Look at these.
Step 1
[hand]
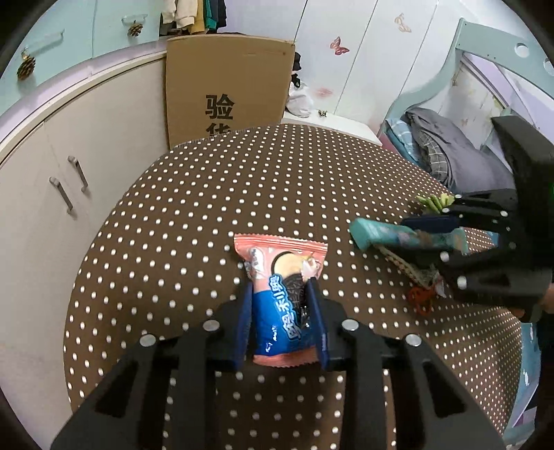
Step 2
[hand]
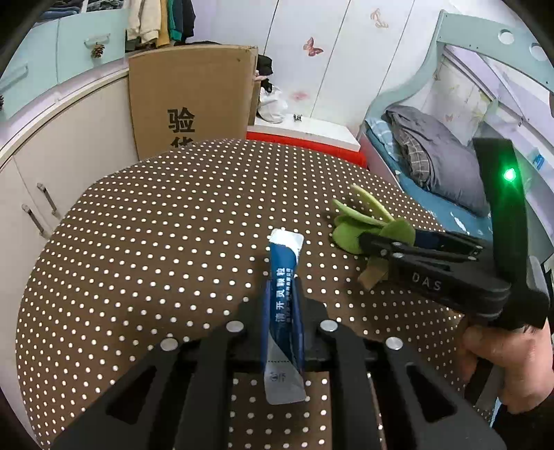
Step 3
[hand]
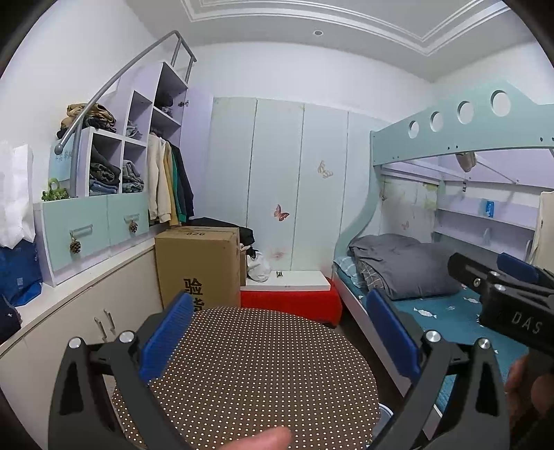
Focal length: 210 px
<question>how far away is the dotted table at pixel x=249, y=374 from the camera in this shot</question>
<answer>14.9 inches.</answer>
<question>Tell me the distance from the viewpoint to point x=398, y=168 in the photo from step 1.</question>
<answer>11.3 inches.</answer>
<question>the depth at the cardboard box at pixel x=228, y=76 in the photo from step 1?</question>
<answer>21.8 inches.</answer>
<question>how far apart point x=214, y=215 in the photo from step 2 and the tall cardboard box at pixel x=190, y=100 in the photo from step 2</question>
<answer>25.0 inches.</answer>
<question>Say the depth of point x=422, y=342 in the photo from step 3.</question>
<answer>2.5 inches.</answer>
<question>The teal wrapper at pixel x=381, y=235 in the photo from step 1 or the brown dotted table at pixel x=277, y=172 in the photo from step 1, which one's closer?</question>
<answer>The teal wrapper.</answer>
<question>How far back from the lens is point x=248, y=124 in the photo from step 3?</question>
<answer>62.9 inches.</answer>
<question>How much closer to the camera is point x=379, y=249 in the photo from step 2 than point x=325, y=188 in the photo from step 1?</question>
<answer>2.7 inches.</answer>
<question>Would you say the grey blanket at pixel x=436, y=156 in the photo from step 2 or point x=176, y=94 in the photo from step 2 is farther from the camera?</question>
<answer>The grey blanket at pixel x=436, y=156 in the photo from step 2.</answer>
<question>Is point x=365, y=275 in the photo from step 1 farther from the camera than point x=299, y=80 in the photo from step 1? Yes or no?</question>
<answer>No.</answer>
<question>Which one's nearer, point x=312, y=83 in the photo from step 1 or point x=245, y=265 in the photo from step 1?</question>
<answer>Point x=245, y=265 in the photo from step 1.</answer>
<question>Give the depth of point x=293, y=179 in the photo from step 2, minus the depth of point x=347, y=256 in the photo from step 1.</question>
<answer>2.7 inches.</answer>
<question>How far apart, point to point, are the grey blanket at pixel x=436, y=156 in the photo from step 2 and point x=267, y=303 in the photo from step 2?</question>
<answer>46.0 inches.</answer>
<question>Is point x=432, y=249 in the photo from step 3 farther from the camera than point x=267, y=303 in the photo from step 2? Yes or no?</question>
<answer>Yes.</answer>
